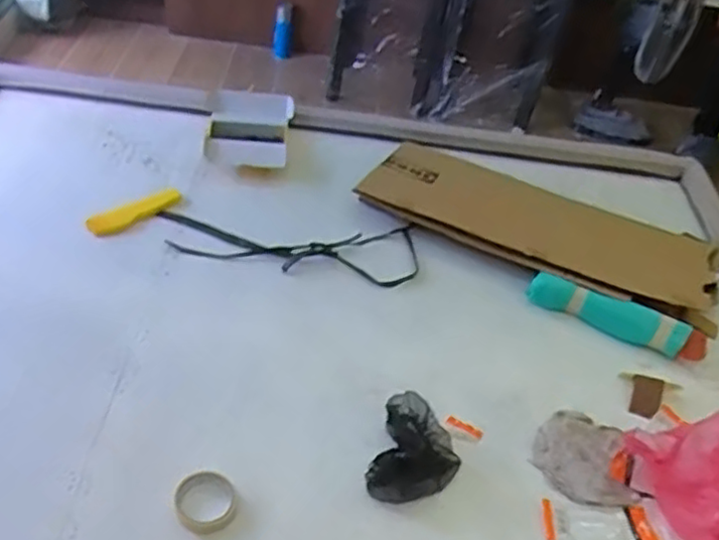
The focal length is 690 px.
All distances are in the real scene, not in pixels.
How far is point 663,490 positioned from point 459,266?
0.571 m

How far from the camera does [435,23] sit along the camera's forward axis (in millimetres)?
2529

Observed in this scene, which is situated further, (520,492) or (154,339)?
(154,339)

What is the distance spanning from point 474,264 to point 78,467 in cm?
87.0

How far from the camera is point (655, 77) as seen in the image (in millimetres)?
2529

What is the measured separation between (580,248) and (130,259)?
3.075 ft

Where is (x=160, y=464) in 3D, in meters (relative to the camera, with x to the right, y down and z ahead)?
(-0.302, 0.296, 1.019)

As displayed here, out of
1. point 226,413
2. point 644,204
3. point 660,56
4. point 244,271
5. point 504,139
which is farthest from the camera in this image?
point 660,56

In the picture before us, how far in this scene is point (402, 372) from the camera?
122.3 centimetres

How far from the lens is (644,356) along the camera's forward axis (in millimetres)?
1340

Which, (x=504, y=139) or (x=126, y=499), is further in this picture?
(x=504, y=139)

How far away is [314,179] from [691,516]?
993 millimetres

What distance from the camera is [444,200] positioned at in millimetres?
1580

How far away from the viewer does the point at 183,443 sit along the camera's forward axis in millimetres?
1048

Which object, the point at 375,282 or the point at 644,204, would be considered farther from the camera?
the point at 644,204

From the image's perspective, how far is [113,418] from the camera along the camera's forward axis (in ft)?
3.495

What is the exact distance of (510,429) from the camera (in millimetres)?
1186

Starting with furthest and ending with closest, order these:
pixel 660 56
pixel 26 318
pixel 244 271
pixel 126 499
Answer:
pixel 660 56
pixel 244 271
pixel 26 318
pixel 126 499

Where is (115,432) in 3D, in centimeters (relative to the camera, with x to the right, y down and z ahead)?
(-38.3, 25.5, 105.0)

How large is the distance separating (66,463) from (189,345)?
291mm

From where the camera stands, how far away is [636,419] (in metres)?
1.224

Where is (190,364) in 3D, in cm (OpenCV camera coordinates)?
(-29.0, 16.2, 116.5)

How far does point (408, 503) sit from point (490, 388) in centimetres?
30.3
